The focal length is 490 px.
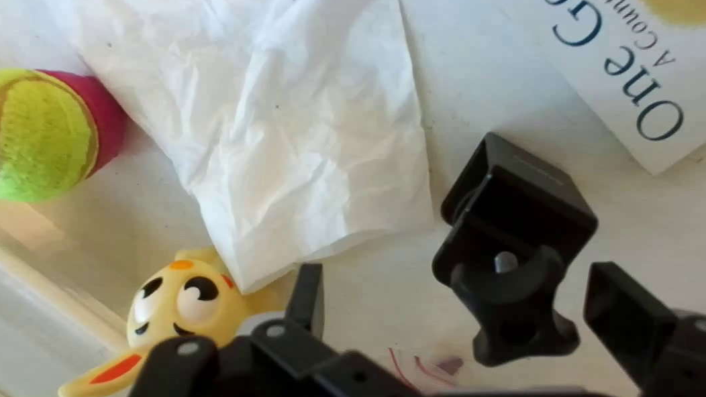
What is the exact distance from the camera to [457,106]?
0.814 feet

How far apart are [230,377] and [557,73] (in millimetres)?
201

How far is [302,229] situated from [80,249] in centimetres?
18.8

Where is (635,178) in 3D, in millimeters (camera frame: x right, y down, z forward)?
(140, -10, 241)

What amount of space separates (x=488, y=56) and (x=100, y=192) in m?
0.245

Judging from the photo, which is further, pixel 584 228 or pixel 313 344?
pixel 584 228

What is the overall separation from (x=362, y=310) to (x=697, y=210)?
0.187m

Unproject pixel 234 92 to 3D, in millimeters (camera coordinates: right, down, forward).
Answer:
(-59, -53, 250)

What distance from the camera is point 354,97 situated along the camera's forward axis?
9.94 inches

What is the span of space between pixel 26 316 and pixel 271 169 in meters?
0.156

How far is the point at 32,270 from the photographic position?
0.859 ft

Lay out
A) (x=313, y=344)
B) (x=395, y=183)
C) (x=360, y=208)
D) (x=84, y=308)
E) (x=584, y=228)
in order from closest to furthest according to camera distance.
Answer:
1. (x=313, y=344)
2. (x=584, y=228)
3. (x=360, y=208)
4. (x=395, y=183)
5. (x=84, y=308)

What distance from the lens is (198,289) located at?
0.224 m

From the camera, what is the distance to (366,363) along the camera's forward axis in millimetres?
94

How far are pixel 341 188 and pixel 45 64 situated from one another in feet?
0.649

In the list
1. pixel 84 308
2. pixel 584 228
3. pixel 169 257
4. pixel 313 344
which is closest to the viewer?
pixel 313 344

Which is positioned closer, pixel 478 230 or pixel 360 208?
pixel 478 230

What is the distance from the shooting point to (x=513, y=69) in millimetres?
236

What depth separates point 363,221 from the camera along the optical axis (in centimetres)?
21.7

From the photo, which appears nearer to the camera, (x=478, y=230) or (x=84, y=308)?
(x=478, y=230)

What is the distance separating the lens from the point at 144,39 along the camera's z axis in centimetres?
25.2

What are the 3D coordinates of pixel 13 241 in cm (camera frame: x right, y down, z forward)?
(-19.0, 2.5, 28.1)

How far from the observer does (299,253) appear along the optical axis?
231 mm
